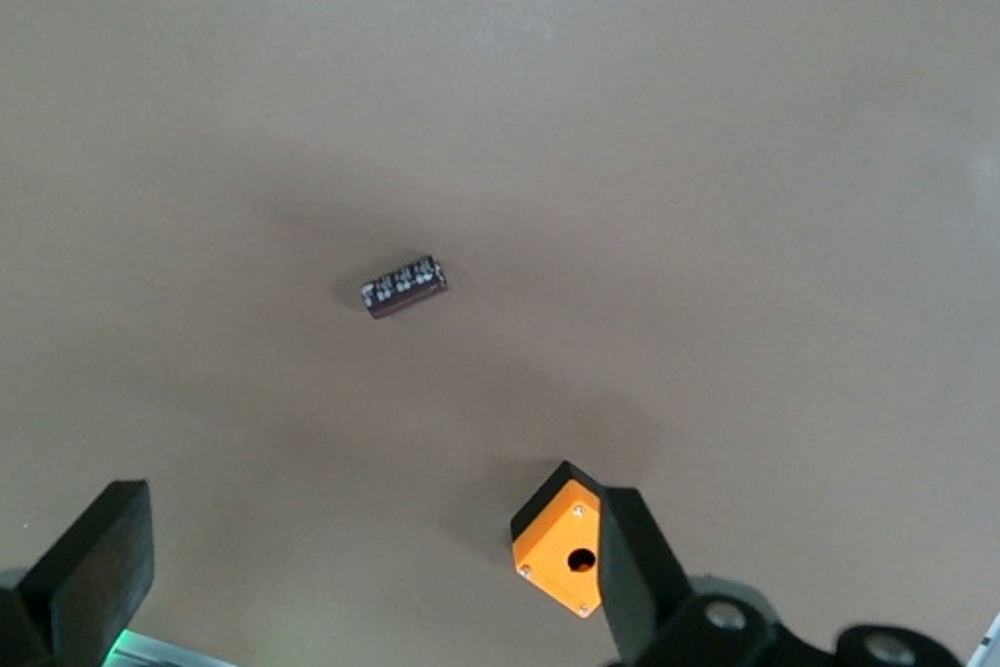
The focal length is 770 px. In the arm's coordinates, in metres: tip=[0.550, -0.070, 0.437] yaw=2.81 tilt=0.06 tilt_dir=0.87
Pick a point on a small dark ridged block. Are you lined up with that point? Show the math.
Small dark ridged block: at (405, 283)
Where the gripper would land: (426, 207)
Offset right in the picture ≈ -0.016 m
Offset up in the picture ≈ -0.055 m
Picture right, in the arm's axes = (cos(yaw), sin(yaw)) = (cos(2.81), sin(2.81)) = (-0.946, 0.326)
Picture up, in the arm's axes = (-sin(yaw), cos(yaw)) = (-0.326, -0.946)
Move = offset right × picture right + offset up × picture up = -0.016 × (-0.946, 0.326) + (-0.055) × (-0.326, -0.946) = (0.033, 0.047) m
New position = tip + move = (0.550, -0.070) + (0.033, 0.047) = (0.583, -0.023) m
Distance to move = √(0.033² + 0.047²) = 0.057 m
Lined up (within 0.02 m)? 0.057 ≥ 0.02, so no
